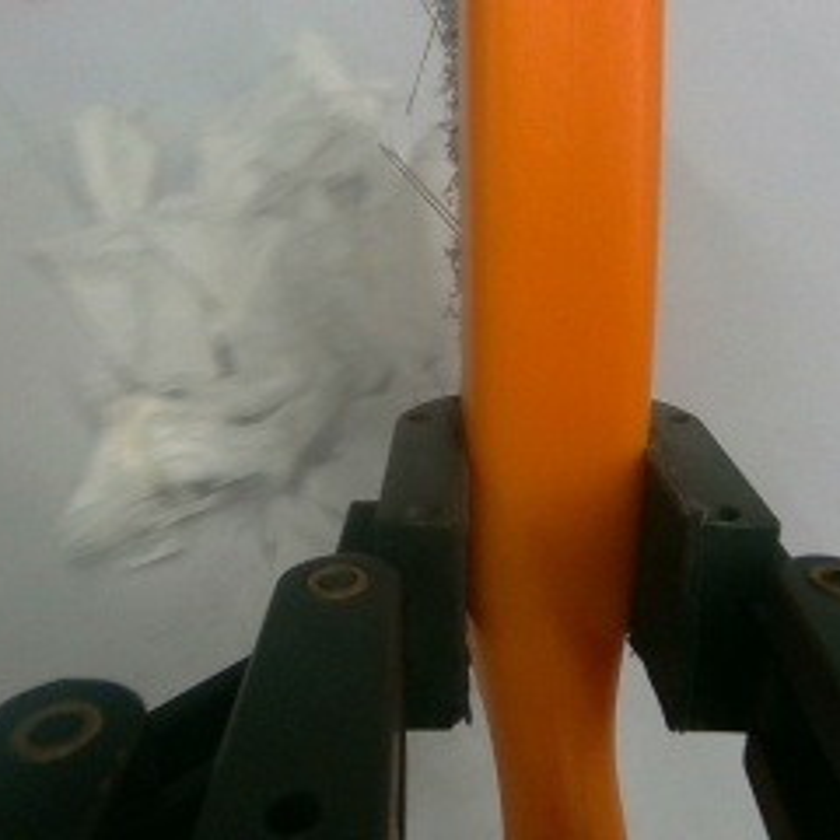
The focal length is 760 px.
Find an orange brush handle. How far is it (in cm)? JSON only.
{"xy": [561, 57], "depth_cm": 8.0}
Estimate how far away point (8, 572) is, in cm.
16.1
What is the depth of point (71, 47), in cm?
20.3
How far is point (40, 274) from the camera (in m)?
0.183
